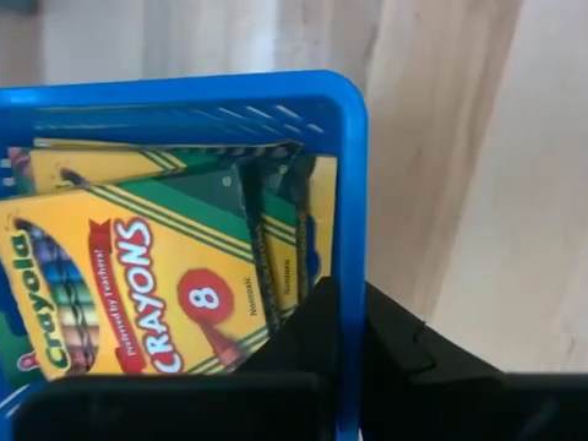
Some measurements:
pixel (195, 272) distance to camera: 12.2 centimetres
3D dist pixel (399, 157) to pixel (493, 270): 5.6 centimetres
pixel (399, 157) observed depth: 14.4 centimetres
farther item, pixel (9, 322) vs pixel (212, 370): pixel (9, 322)
